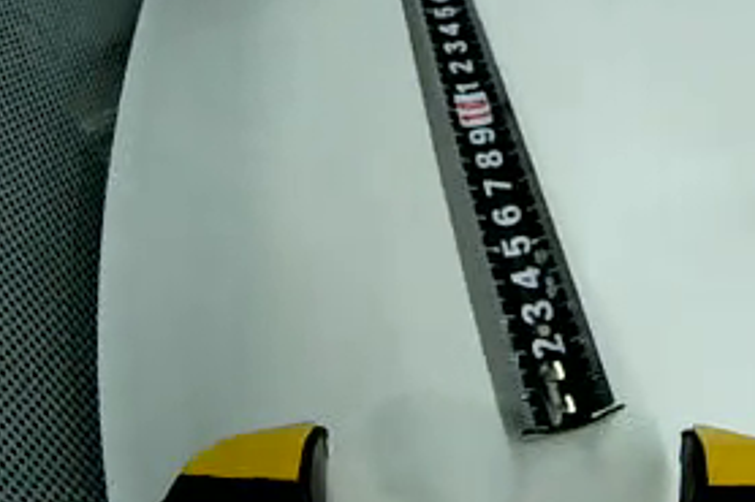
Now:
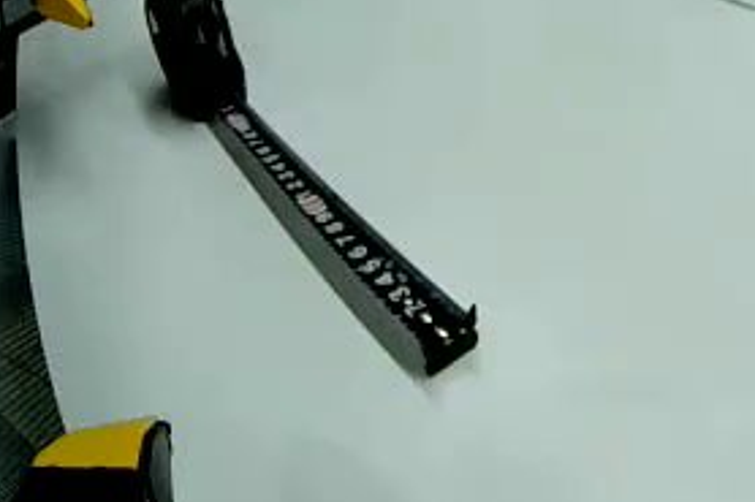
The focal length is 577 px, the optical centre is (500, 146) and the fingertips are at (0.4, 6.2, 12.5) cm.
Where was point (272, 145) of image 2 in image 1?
out of view
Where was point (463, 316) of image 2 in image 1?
[603, 389]
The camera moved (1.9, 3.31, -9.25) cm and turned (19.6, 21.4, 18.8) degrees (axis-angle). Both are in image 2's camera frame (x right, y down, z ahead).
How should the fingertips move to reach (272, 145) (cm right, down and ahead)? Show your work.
Same point in image 1: out of view, so can't triangulate
Estimated depth ≈ 29.0 cm
Right of the camera ≈ -12.1 cm
Down from the camera ≈ -0.1 cm
From the fingertips = (right, down, depth) − fingertips = (-12.1, -0.1, 29.0) − (0.4, 6.2, 12.5) = (-12.5, -6.3, 16.5) cm
Between the fingers? no
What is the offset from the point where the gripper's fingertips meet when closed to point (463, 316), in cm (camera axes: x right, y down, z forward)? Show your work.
Same point in image 1: (603, 389)
Lens distortion: noticeable, but triangulation still works here
Corrected for the turn = (603, 389) rotated by (-19.6, -21.4, -18.8) degrees = (511, 637)
Disparity in y = 637 − 316 = 321 px
Pixels from centre = 637 − 146 = 491 px
Depth = (focal length × move down − pixels from centre × move ahead) ÷ disparity = (577 × 3.31 − 491 × (-9.25)) ÷ 321 = (1909.87 − (-4541.75)) ÷ 321 = 6451.62 ÷ 321 = 20.1 cm
Right of the camera ≈ -1.3 cm
Down from the camera ≈ 6.1 cm
From the fingertips = (right, down, depth) − fingertips = (-1.3, 6.1, 20.1) − (0.4, 6.2, 12.5) = (-1.7, -0.1, 7.6) cm
Between the fingers? no
